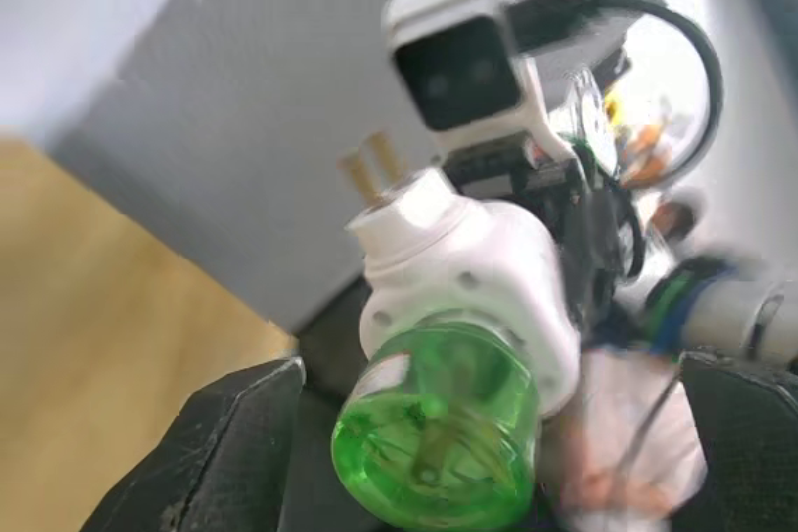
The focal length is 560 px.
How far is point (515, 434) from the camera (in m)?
0.105
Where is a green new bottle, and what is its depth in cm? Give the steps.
Location: (437, 427)
Opposite edges: (339, 419), (536, 438)
Apparent size = √((536 - 339)² + (438 - 419)²) = 198 px
True size ≈ 3.9 cm
Depth = focal length × true size / apparent size = 560 × 3.9 / 198 = 11.0 cm
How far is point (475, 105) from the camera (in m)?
0.202
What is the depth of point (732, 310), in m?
0.294
